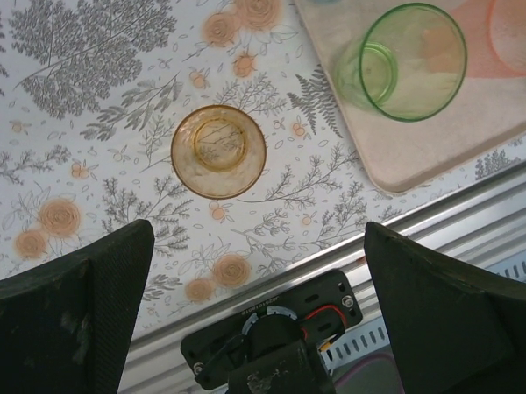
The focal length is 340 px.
In the approach direction, what's the distance between the fingertips and the tray near (492, 111)? Answer in meters. A rough figure will do. Format: JSON
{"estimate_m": 0.21}
For the tray near (492, 111), what's the left/right correction for the gripper? Answer in meters. A rough figure will do. Format: JSON Use signs: + is right.
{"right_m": 0.24}
